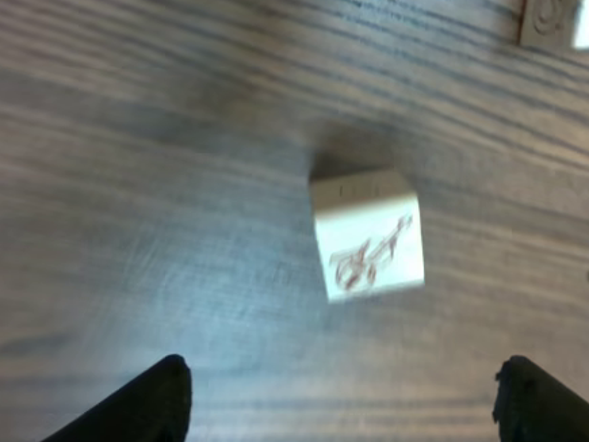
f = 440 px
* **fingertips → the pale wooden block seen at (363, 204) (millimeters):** 50
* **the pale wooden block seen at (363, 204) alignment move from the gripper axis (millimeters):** right by 7 and up by 22
